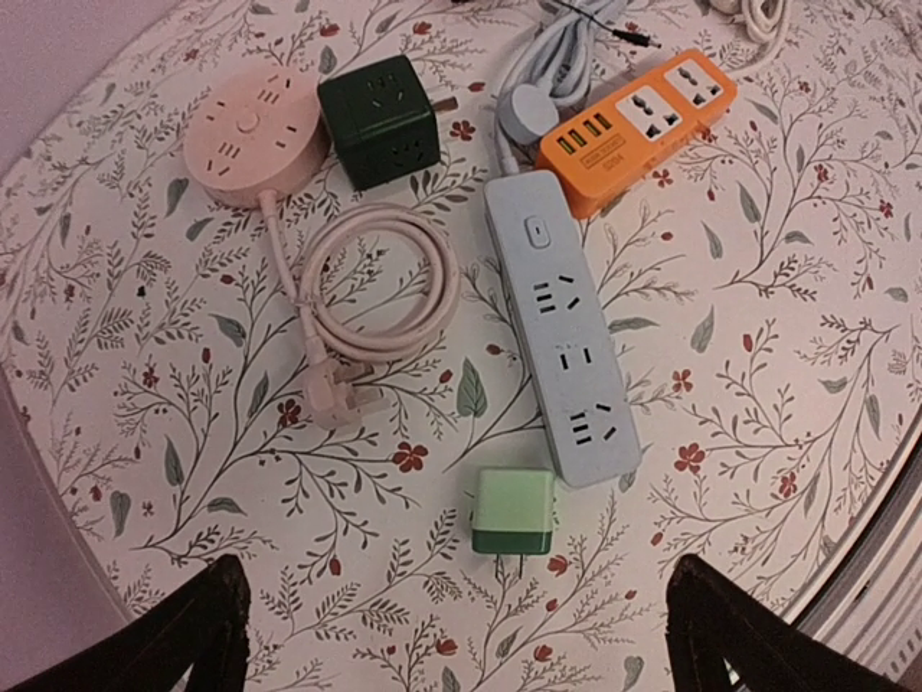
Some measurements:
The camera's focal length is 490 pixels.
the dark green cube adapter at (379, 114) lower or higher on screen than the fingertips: higher
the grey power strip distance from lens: 24.9cm
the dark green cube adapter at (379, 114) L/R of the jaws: left
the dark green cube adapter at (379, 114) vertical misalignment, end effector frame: up by 9.4cm
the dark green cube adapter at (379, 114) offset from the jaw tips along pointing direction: 21.1cm
